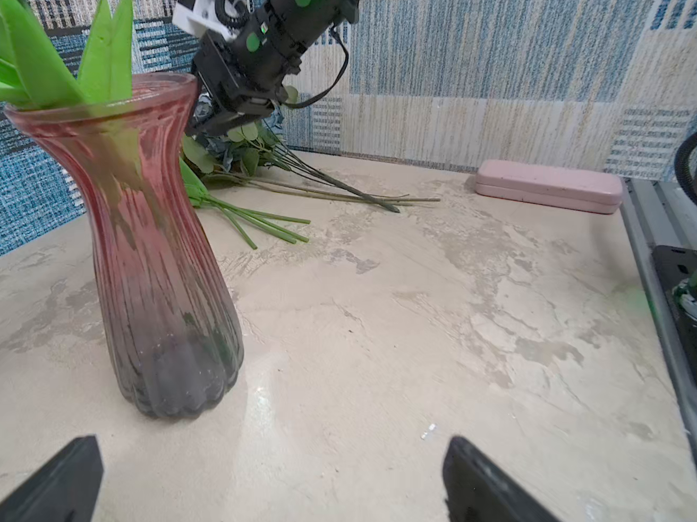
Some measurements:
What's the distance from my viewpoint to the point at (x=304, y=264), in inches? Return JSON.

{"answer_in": 16.9}

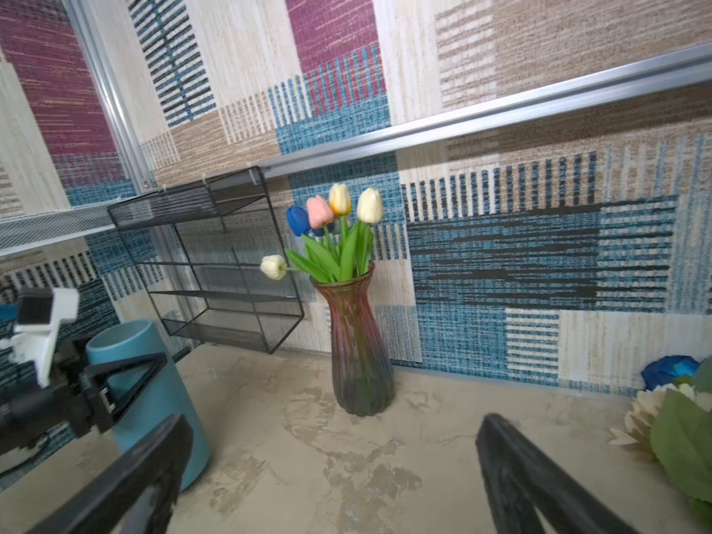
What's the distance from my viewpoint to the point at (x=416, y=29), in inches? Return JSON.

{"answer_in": 15.8}

